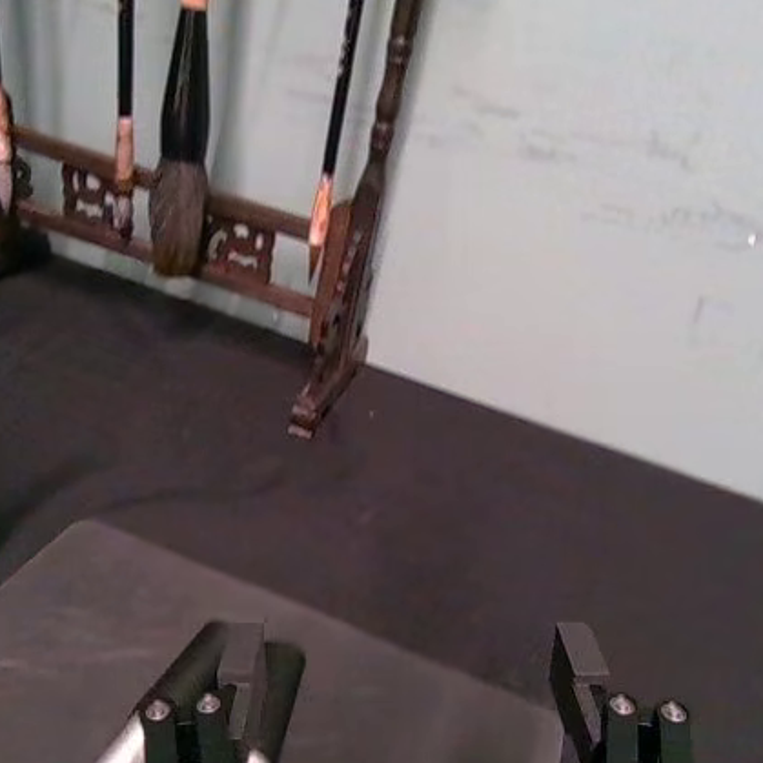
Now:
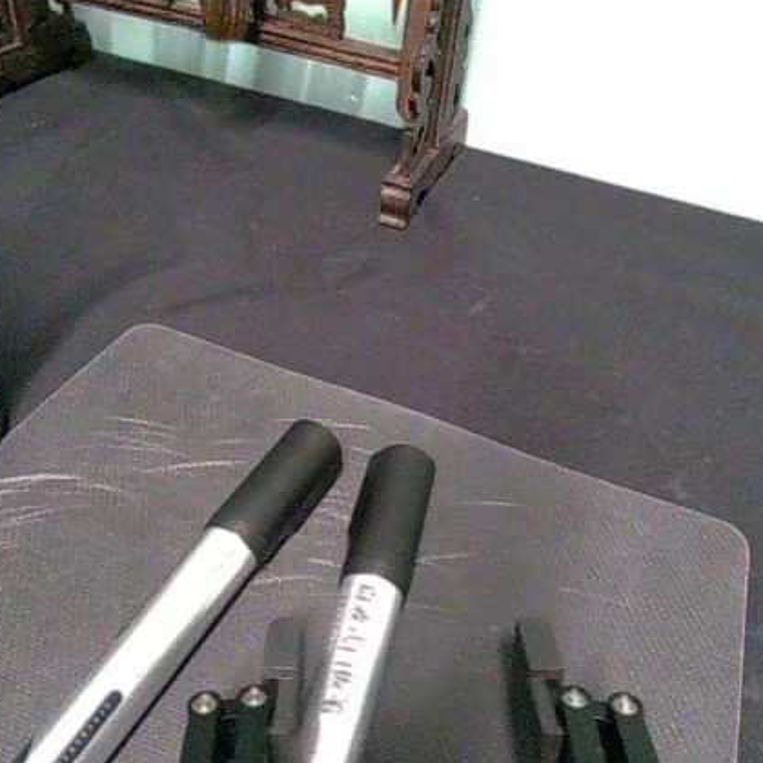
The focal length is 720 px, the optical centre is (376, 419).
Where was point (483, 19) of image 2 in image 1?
[382, 274]
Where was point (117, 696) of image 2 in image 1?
out of view
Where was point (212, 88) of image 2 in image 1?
[153, 297]
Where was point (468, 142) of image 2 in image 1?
[368, 362]
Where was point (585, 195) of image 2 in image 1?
[461, 414]
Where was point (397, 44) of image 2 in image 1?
[312, 294]
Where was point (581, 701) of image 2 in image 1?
on the gripper
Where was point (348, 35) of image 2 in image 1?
[273, 282]
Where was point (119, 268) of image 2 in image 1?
[65, 467]
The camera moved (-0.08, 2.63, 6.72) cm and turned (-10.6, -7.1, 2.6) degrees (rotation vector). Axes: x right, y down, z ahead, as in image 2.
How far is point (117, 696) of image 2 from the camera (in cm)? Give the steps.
Match in image 1: out of view, so can't triangulate
Depth ≈ 16.2 cm
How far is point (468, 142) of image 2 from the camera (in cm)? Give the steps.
Match in image 1: (368, 362)
Lens distortion: small
Corrected for the turn = (368, 362) rotated by (10.6, 7.1, -2.6) degrees = (453, 222)
Parallax in y = 222 - 142 = 80 px
Pixels from centre = 222 - 419 = -197 px
Depth = (focal length * move down - pixels from centre * move ahead) / parallax = (720 * 2.63 - (-197) * 6.72) / 80 = (1893.6 - (-1323.84)) / 80 = 3217.44 / 80 = 40.2 cm
